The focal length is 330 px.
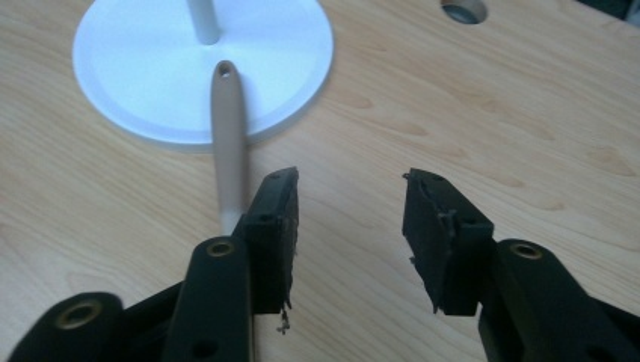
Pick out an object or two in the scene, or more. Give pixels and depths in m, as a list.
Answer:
- handle (227, 162): 0.216 m

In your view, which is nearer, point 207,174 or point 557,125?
point 207,174

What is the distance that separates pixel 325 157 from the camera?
0.822ft

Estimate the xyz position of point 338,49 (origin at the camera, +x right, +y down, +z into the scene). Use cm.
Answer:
(1.8, -11.9, 29.6)

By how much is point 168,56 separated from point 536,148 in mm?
313

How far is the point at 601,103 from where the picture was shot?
297 millimetres

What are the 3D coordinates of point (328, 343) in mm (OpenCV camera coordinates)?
(5, 99, 200)

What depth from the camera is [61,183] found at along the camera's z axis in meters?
0.225

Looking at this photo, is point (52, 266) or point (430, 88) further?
point (430, 88)

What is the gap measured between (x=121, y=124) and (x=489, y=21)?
0.348 m

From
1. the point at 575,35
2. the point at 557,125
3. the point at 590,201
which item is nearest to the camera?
the point at 590,201

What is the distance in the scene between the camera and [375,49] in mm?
300

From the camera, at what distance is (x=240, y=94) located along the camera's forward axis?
240 millimetres

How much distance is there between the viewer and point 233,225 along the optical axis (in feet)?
0.656

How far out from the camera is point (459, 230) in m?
0.072

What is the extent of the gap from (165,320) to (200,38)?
10.26 inches

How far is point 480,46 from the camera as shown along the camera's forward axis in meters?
0.313

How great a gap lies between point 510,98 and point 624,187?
0.113 m
